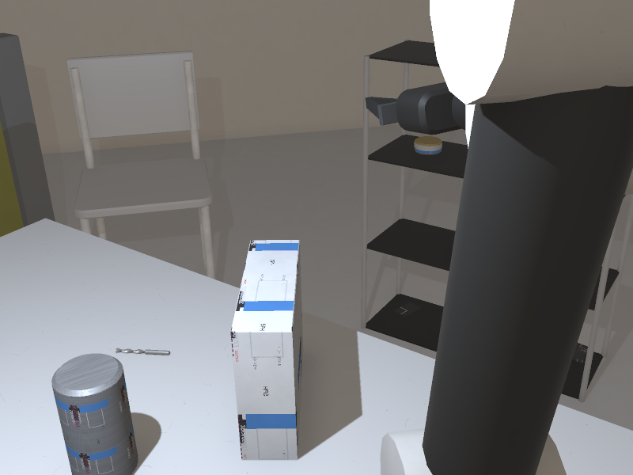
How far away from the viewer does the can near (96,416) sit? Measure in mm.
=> 673 mm, roughly.
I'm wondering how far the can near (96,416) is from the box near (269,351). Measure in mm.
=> approx 172 mm
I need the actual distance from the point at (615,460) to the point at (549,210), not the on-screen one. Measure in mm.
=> Just about 490 mm.
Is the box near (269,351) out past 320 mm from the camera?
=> yes
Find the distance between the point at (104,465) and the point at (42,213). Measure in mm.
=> I get 1897 mm.
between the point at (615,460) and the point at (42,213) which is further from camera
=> It would be the point at (42,213).
